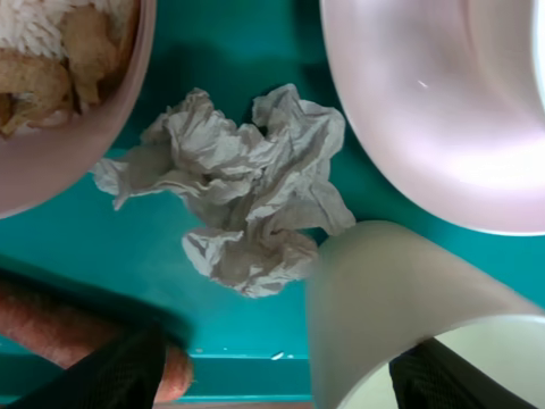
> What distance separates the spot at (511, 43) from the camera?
Close to 8.8 cm.
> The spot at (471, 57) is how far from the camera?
Maybe 13.1 cm.
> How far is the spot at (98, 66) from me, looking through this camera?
The camera is 9.9 cm from the spot at (98, 66).
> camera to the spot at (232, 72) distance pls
Maybe 12.7 cm.
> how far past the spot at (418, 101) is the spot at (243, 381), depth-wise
5.5 cm more distance.
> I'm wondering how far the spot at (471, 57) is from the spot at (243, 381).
My estimate is 17.9 cm.
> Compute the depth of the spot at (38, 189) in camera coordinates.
Looks like 9.5 cm.
